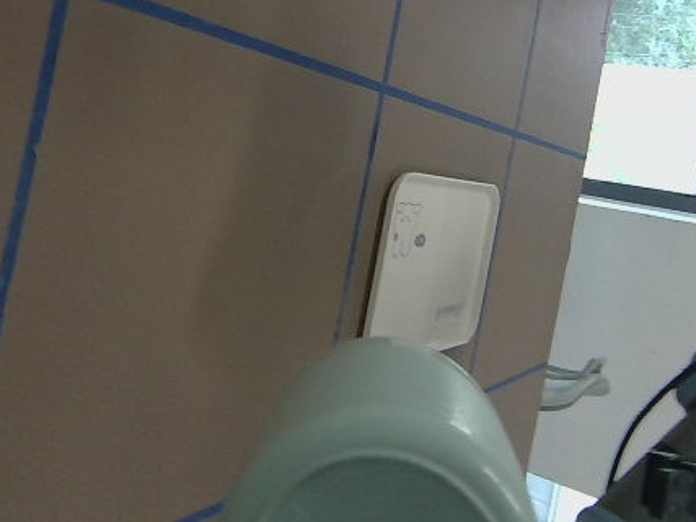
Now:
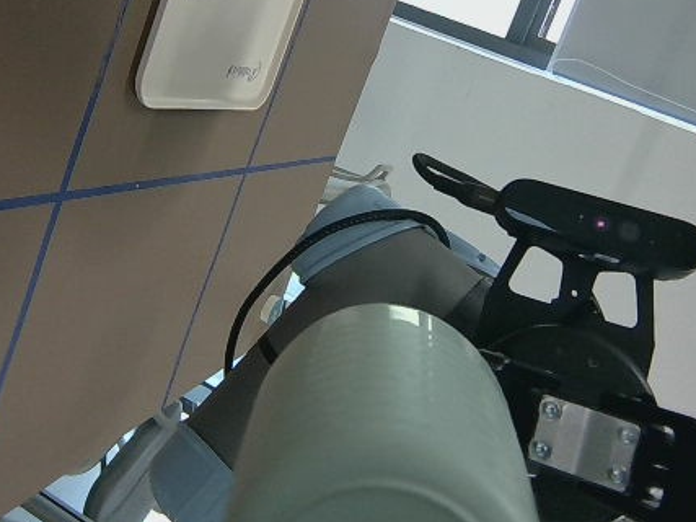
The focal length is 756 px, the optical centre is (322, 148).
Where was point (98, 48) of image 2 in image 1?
[331, 327]
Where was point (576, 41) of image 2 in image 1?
out of view
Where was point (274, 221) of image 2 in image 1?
hidden
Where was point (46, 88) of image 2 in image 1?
[294, 375]
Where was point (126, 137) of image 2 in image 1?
hidden
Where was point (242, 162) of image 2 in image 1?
hidden
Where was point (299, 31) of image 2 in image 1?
[494, 257]
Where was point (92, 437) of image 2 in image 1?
out of view
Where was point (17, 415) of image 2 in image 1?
out of view
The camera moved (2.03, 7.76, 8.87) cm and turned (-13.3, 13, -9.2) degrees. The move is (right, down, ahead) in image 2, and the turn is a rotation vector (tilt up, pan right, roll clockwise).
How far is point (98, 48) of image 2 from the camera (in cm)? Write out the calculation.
In image 1: (331, 327)
Lens distortion: small
Without the rotation = (331, 327) rotated by (13.3, -13, 9.2) degrees = (144, 136)
Shift in y = 136 - 48 = 88 px
Pixels from centre = 136 - 148 = -12 px
Depth = (focal length · move down - pixels from centre · move ahead) / shift = (756 · 7.76 - (-12) · 8.87) / 88 = (5866.56 - (-106.44)) / 88 = 5973 / 88 = 67.9 cm
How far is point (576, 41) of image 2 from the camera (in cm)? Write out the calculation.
In image 1: out of view, so can't triangulate
Estimated depth ≈ 256.4 cm
